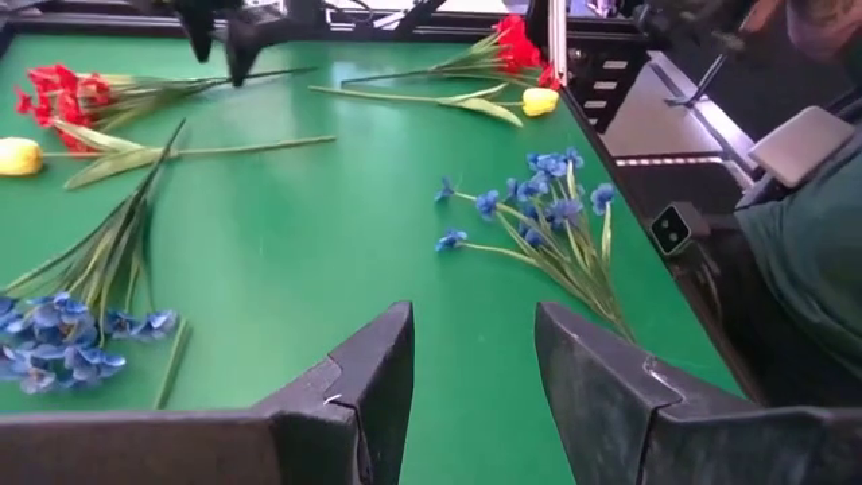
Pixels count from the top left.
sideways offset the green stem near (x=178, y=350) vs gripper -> Left: 0.217 m
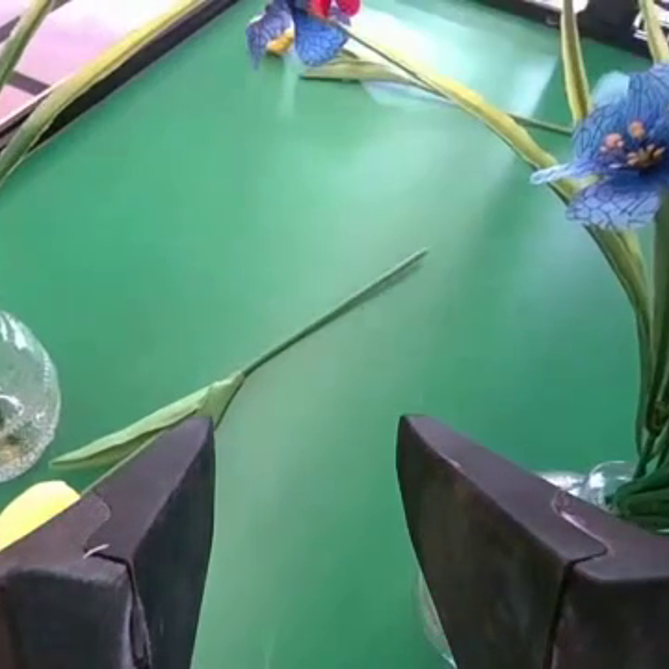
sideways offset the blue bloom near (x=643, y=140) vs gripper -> Right: 0.065 m
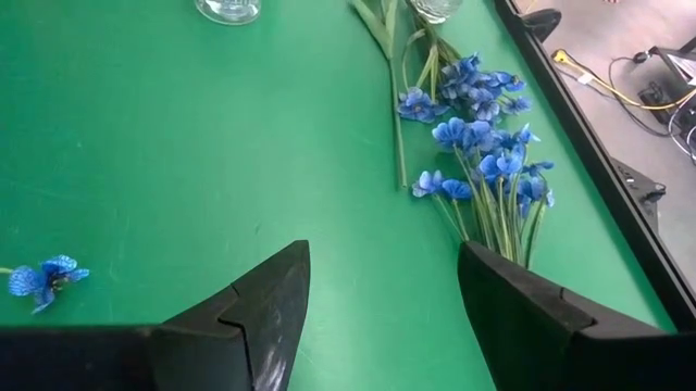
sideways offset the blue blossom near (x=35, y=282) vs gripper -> Left: 0.191 m
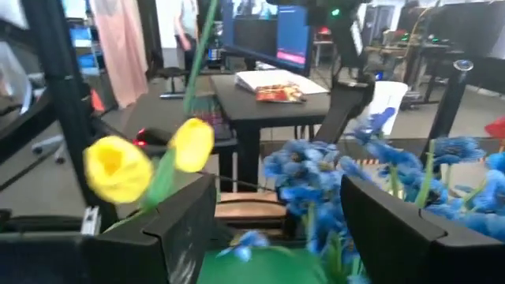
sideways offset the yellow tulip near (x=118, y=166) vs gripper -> Left: 0.085 m
